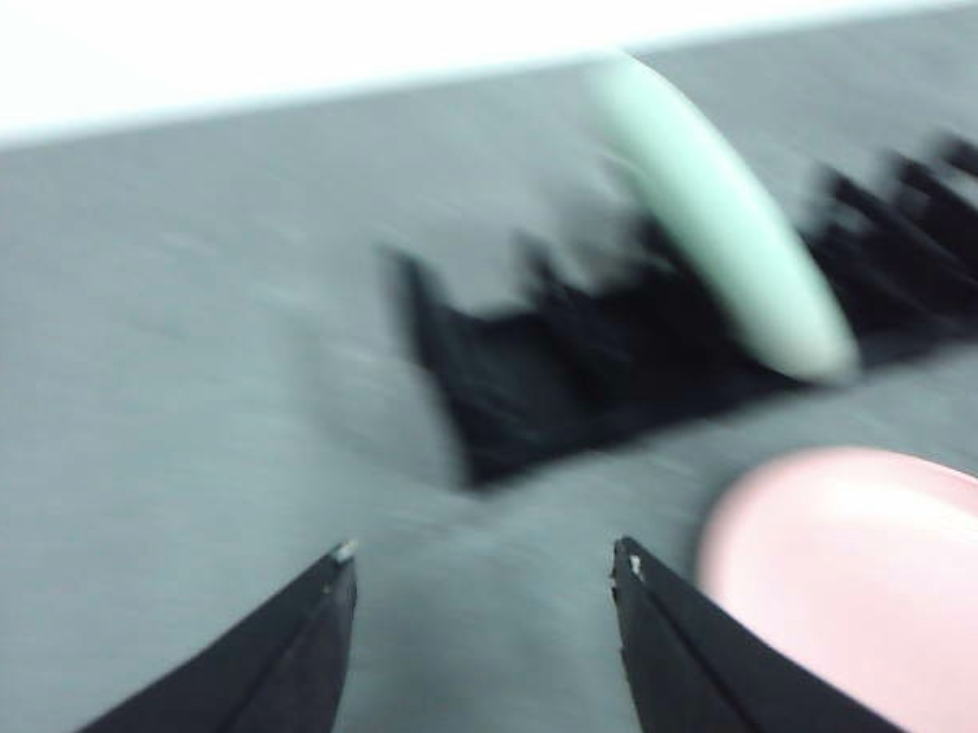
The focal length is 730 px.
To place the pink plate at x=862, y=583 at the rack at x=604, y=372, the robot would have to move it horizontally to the left in the image.
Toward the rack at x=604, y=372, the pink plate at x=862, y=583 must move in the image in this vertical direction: up.
